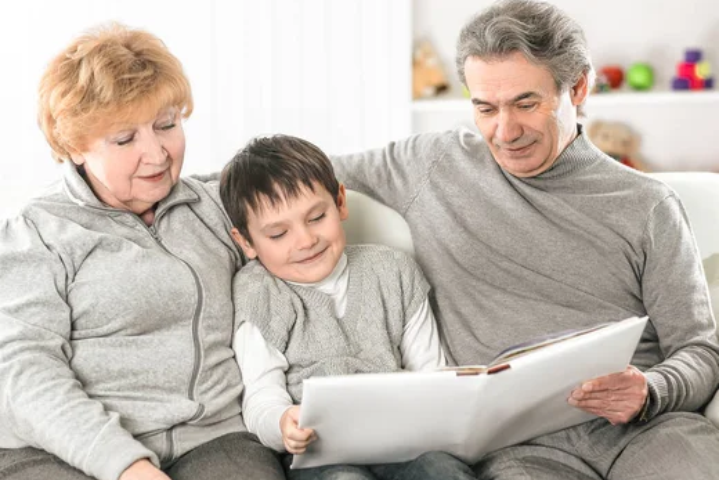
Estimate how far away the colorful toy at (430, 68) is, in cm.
366.0
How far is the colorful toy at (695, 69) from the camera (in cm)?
371.5
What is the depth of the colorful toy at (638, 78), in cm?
372.2
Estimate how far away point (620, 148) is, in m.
3.82
